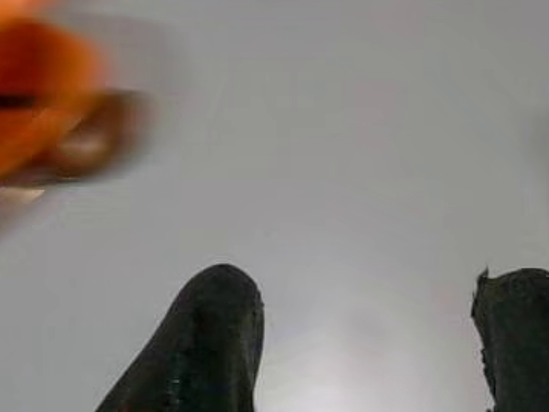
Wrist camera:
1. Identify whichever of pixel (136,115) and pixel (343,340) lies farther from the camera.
pixel (136,115)
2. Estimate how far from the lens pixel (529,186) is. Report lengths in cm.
30.0 cm
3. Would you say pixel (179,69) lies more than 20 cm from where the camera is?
yes
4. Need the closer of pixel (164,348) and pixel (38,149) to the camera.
pixel (164,348)
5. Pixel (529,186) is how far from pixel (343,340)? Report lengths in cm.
13.8 cm
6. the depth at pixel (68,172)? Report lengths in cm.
29.6 cm
